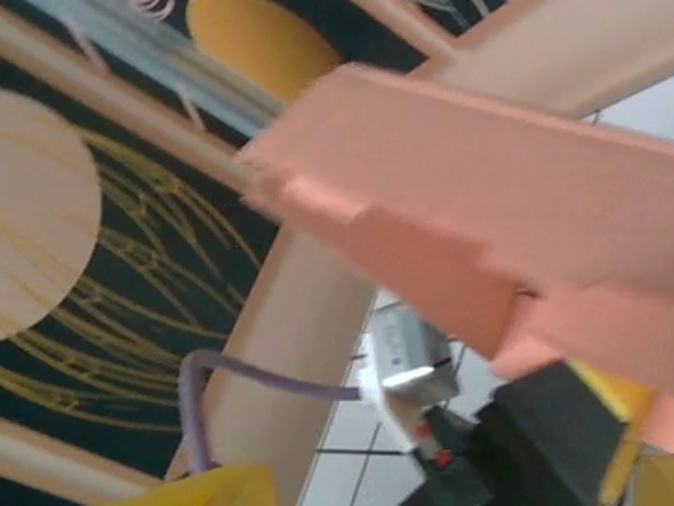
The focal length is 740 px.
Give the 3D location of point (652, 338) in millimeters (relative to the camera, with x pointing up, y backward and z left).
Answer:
(-20, -164, -73)

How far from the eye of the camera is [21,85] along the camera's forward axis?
77.5 cm

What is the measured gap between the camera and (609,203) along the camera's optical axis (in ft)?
0.42

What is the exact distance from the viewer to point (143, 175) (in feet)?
2.67

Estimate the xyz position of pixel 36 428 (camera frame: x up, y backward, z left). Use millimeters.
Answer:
(-160, -723, 272)

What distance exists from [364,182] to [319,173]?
0.035 feet

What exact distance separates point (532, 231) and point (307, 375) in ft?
2.38

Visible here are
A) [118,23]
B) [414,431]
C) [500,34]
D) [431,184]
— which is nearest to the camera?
[431,184]

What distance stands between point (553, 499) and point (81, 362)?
1.884 ft

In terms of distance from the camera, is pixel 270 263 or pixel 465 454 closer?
pixel 465 454

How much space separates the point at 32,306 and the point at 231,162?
255mm

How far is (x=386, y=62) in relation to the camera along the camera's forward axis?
0.72 metres

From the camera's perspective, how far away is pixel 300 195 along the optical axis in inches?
6.10

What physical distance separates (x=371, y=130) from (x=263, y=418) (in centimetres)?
68.1

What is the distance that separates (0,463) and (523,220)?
691mm

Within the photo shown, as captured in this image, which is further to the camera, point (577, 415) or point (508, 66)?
point (508, 66)

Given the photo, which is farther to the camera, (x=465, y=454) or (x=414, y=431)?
(x=414, y=431)

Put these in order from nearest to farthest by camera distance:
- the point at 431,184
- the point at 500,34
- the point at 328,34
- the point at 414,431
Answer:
the point at 431,184
the point at 414,431
the point at 500,34
the point at 328,34

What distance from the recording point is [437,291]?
0.26m

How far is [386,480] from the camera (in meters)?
0.62

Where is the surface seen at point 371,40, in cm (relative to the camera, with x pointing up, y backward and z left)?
(20.3, -70.3, -3.4)

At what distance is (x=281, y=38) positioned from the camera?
75.5 centimetres

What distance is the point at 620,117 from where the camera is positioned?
0.57 meters
